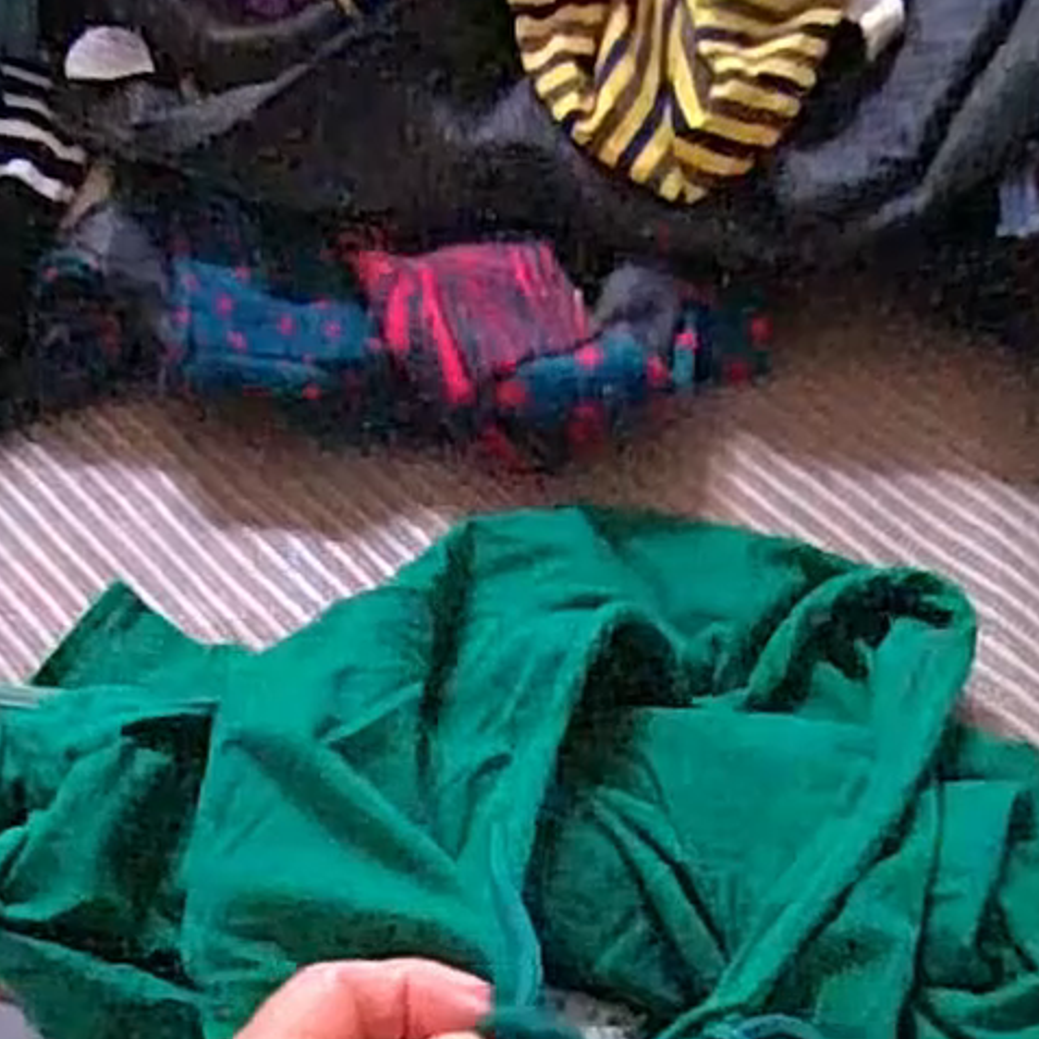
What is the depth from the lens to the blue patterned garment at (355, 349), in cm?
57.6
